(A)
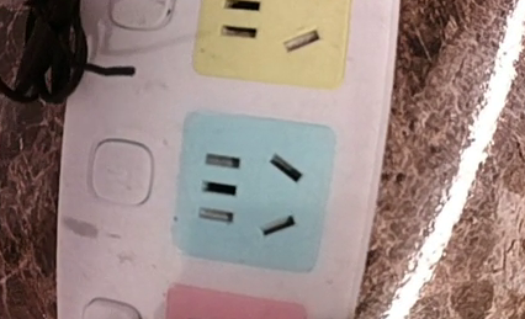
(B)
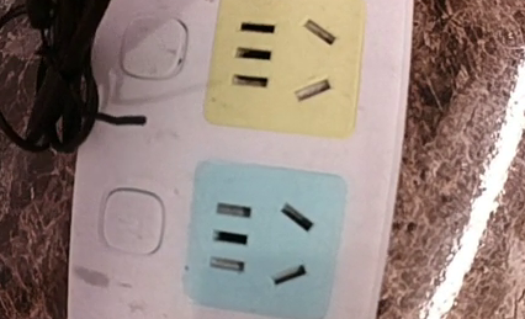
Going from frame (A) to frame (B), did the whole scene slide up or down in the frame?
down
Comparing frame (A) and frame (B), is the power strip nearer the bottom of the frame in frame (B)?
yes
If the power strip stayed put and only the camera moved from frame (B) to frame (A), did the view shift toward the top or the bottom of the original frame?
the bottom
